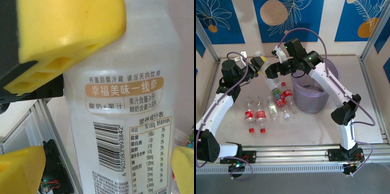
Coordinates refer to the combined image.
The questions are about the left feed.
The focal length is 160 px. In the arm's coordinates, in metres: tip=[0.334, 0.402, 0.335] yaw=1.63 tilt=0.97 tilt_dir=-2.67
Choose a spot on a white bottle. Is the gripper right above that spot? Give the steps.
White bottle: at (127, 121)
Where the gripper would land: (108, 153)
Offset right in the image: about 0.022 m
Offset up in the image: about 0.013 m
Image right, in the arm's axes = (cos(yaw), sin(yaw)) = (cos(1.63), sin(1.63)) = (-0.059, 0.998)
Image up, in the arm's axes = (-sin(yaw), cos(yaw)) = (-0.998, -0.059)
Move = offset right * image right + offset up * image up = 0.022 * (-0.059, 0.998) + 0.013 * (-0.998, -0.059) = (-0.014, 0.021) m
Goal = tip + move = (0.334, 0.402) + (-0.014, 0.021) = (0.320, 0.423) m
Length of the move = sqrt((-0.014)^2 + 0.021^2) = 0.025 m
Lined up (within 0.02 m)? 0.025 >= 0.02, so no
